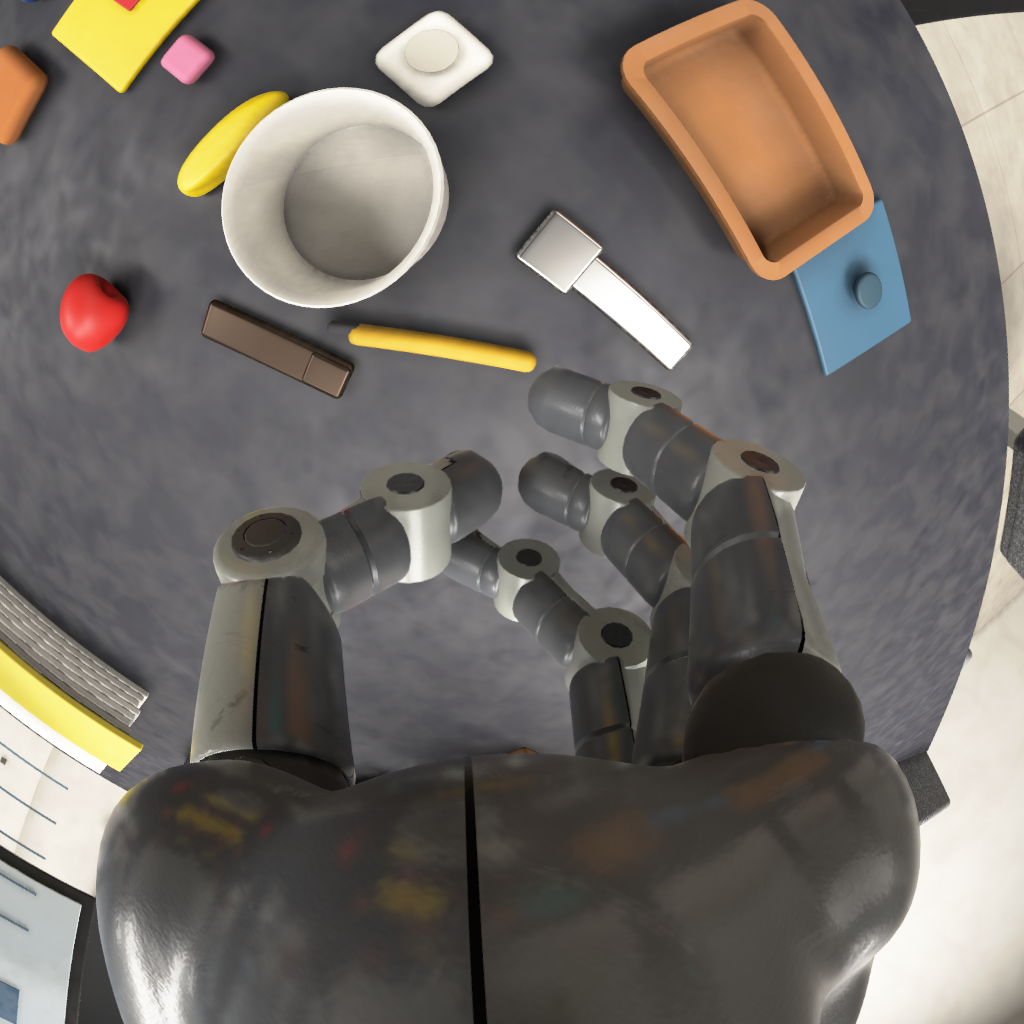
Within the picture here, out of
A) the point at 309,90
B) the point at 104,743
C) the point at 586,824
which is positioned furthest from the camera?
the point at 104,743

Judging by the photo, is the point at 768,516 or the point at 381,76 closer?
the point at 768,516

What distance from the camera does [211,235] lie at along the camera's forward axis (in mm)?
205

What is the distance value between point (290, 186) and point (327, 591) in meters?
0.239

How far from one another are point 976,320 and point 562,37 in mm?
432

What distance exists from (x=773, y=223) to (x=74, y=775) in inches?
182.09

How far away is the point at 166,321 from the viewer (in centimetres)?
23.1

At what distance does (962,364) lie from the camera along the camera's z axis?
0.276m

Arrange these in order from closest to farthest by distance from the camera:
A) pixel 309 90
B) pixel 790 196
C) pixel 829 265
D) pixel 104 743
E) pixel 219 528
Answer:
pixel 309 90 < pixel 790 196 < pixel 829 265 < pixel 219 528 < pixel 104 743

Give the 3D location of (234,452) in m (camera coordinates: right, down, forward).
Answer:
(-0.204, -0.044, 0.294)

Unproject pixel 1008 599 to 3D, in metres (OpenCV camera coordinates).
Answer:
(3.957, 0.697, 2.071)

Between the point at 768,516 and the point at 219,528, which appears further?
the point at 219,528

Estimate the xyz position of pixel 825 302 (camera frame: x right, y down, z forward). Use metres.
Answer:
(0.220, -0.147, 0.248)

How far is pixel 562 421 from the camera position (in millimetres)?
130

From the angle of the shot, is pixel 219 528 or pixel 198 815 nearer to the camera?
pixel 198 815

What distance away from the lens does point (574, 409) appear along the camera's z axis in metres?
0.126

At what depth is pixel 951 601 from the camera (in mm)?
508

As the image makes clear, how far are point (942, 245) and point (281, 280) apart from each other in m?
0.482

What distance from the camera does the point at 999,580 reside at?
186.3 cm

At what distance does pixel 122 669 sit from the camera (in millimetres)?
452

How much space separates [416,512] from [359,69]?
0.257 meters

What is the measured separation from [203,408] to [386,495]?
250 mm

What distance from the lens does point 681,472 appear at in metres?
0.100
